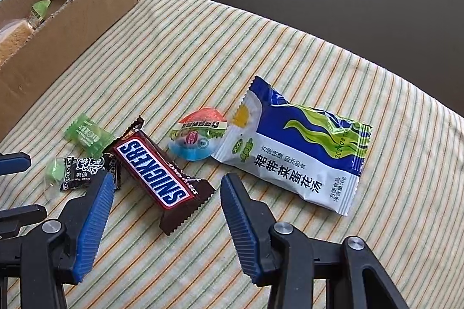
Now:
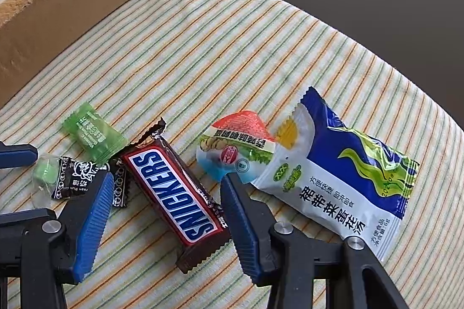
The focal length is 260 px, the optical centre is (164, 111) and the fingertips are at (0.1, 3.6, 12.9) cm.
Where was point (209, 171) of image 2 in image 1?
[180, 154]
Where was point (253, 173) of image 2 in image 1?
[212, 148]
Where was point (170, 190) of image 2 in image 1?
[148, 167]
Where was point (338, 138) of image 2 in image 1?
[282, 113]
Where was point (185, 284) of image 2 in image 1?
[171, 246]
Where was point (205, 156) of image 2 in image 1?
[174, 142]
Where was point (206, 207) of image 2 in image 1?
[177, 177]
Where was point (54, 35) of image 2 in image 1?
[52, 62]
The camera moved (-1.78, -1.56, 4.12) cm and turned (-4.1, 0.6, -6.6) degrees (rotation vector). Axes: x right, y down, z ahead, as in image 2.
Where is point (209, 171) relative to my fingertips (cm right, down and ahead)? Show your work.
In image 1: (180, 154)
Lens distortion: small
With the camera's turn undone = (180, 154) rotated by (4.1, -0.6, 6.6) degrees = (173, 136)
Shift in x = 173 - 209 = -36 px
Pixels from centre = 173 - 164 = 9 px
Depth = (focal length * move right - pixels from centre * move ahead) / shift = (260 * (-1.78) - 9 * 4.12) / (-36) = (-462.8 - 37.08) / (-36) = -499.88 / (-36) = 13.9 cm
Right of the camera ~ 2.5 cm
Down from the camera ~ 3.4 cm
Offset = (right, down, depth) - fingertips = (2.5, 3.4, 13.9) - (0.1, 3.6, 12.9) = (2.4, -0.2, 1.0) cm
Is that point where the fingertips would close? maybe
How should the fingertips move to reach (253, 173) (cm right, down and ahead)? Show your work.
In image 1: (212, 148)
Lens distortion: too large to triangulate
Depth by eye ~ 11.7 cm
Right of the camera ~ 4.2 cm
Down from the camera ~ 3.0 cm
Offset = (right, down, depth) - fingertips = (4.2, 3.0, 11.7) - (0.1, 3.6, 12.9) = (4.1, -0.6, -1.2) cm
Is that point where the fingertips would close? maybe
